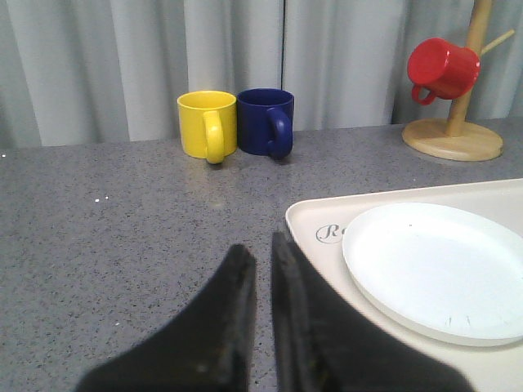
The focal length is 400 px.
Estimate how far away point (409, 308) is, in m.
0.345
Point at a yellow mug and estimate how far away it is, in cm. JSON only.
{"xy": [207, 112], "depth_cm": 56.6}
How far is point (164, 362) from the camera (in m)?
0.061
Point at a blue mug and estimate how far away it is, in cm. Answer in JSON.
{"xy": [265, 109], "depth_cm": 57.3}
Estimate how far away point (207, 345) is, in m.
0.067
